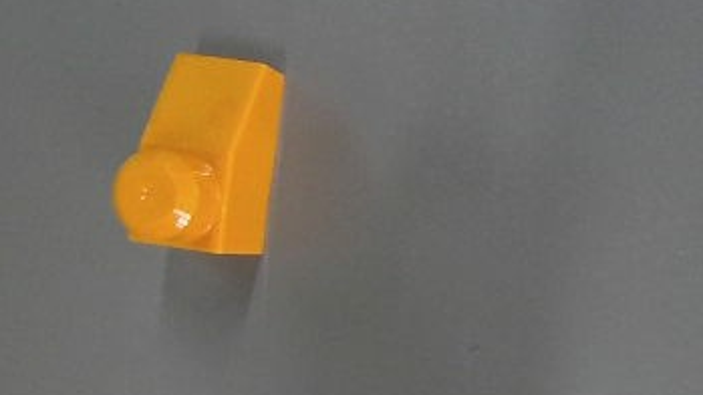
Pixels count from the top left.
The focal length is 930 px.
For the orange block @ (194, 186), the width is 5 centimetres.
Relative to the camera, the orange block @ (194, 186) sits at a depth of 28 centimetres.
